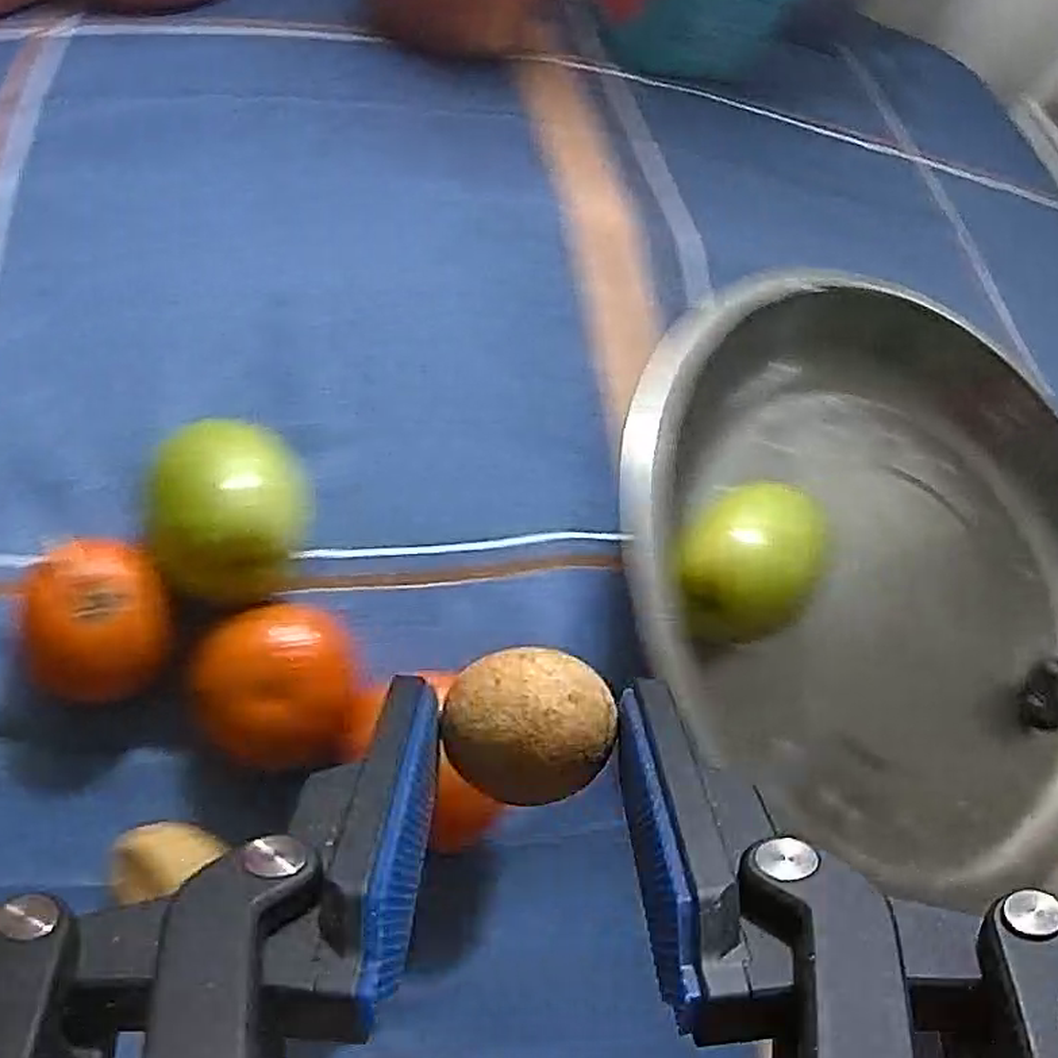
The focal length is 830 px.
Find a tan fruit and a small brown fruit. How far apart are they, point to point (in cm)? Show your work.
Tan fruit: at (154, 857), depth ≈ 14.3 cm
Small brown fruit: at (530, 716), depth ≈ 11.4 cm
Gap in the image plane ≈ 8.6 cm
Depth gap = 14.3 - 11.4 = 2.9 cm
Straight-line distance = √(gap in the image plane² + depth gap²) = √(8.6² + 2.9²) = 9.1 cm
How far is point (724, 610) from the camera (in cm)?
20.3
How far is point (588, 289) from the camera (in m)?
0.27
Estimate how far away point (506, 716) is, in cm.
11.4
